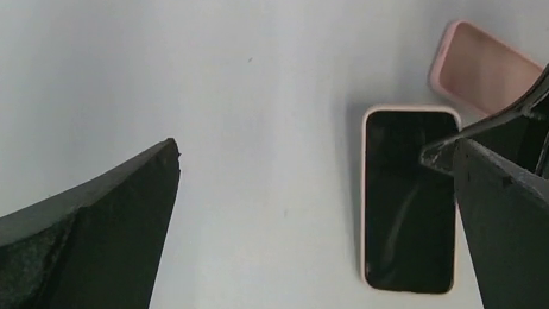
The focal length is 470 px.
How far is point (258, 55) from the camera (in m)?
0.371
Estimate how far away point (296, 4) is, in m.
0.386
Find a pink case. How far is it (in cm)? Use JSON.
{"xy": [478, 70], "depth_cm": 43.1}
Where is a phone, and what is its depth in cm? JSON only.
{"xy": [406, 200], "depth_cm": 38.6}
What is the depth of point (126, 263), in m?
0.109
